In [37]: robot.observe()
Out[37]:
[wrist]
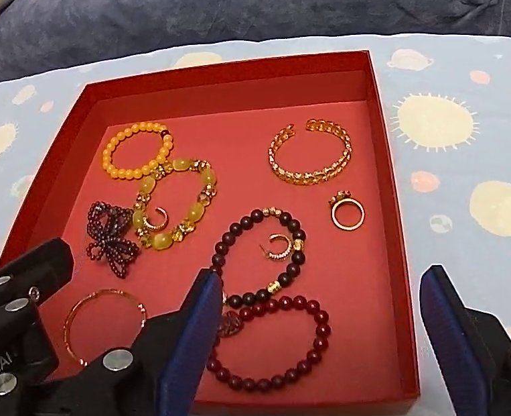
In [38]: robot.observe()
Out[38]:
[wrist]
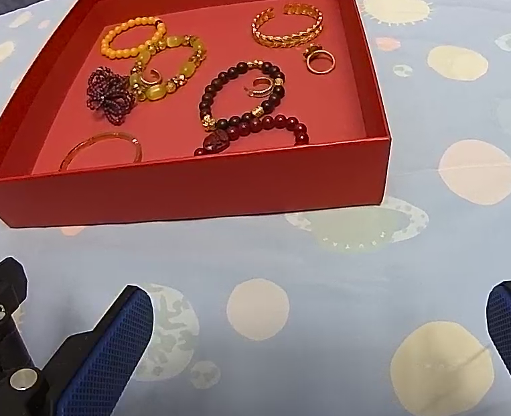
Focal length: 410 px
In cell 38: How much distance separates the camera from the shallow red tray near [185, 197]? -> The shallow red tray near [185, 197] sits about 8.2 in away.
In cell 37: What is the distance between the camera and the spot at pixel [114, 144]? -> I'd estimate 13.4 in.
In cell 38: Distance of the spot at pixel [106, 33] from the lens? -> It's about 14.4 in away.
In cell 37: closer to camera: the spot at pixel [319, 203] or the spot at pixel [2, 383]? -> The nearer one is the spot at pixel [2, 383].
